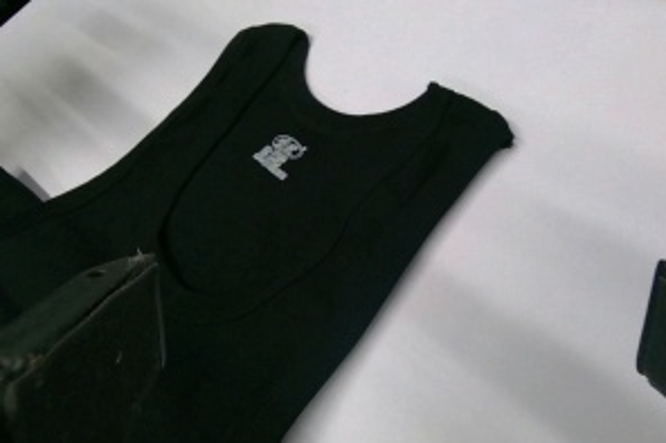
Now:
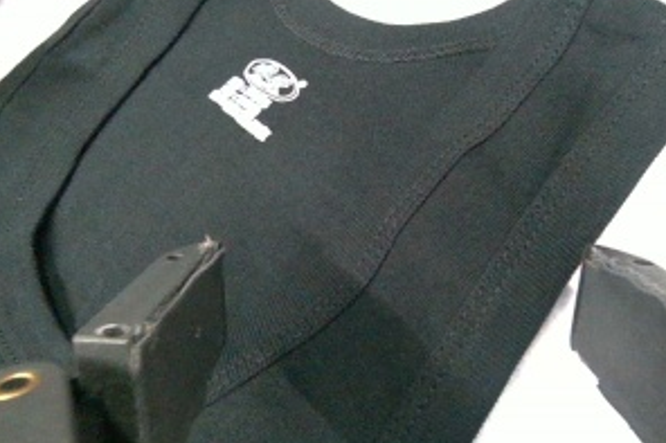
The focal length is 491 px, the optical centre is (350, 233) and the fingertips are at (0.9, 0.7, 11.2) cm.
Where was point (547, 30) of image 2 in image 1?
[428, 118]
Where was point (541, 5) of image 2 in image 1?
[425, 105]
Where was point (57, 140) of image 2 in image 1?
[167, 183]
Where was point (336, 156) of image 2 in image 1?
[321, 186]
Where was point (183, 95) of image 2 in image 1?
[238, 156]
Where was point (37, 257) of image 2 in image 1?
[161, 245]
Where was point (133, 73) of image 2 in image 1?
[210, 144]
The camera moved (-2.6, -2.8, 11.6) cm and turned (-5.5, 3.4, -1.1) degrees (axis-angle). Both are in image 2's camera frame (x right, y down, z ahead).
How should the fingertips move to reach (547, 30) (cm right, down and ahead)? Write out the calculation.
Same point in image 1: (428, 118)
Lens distortion: small
Corrected for the turn = (428, 118) rotated by (5.5, -3.4, 1.1) degrees = (403, 69)
Parallax in x = 403 - 547 = -144 px
Pixels from centre = 403 - 350 = 53 px
Depth = (focal length * move right - pixels from centre * move ahead) / parallax = (491 * (-2.6) - 53 * 11.6) / (-144) = (-1276.6 - 614.8) / (-144) = -1891.4 / (-144) = 13.1 cm
Right of the camera = (x - centre x) * depth / focal length = (547 - 350) * 13.1 / 491 = 5.3 cm
Down from the camera = (y - centre y) * depth / focal length = (30 - 233) * 13.1 / 491 = -5.4 cm
From the fingertips = (right, down, depth) - fingertips = (5.3, -5.4, 13.1) - (0.9, 0.7, 11.2) = (4.4, -6.1, 1.9) cm
Between the fingers? no
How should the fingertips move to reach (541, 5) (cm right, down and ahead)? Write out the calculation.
Same point in image 1: (425, 105)
Lens distortion: small
Corrected for the turn = (425, 105) rotated by (5.5, -3.4, 1.1) degrees = (400, 56)
Parallax in x = 400 - 541 = -141 px
Pixels from centre = 400 - 350 = 50 px
Depth = (focal length * move right - pixels from centre * move ahead) / parallax = (491 * (-2.6) - 50 * 11.6) / (-141) = (-1276.6 - 580) / (-141) = -1856.6 / (-141) = 13.2 cm
Right of the camera = (x - centre x) * depth / focal length = (541 - 350) * 13.2 / 491 = 5.1 cm
Down from the camera = (y - centre y) * depth / focal length = (5 - 233) * 13.2 / 491 = -6.1 cm
From the fingertips = (right, down, depth) - fingertips = (5.1, -6.1, 13.2) - (0.9, 0.7, 11.2) = (4.2, -6.8, 2.0) cm
Between the fingers? no
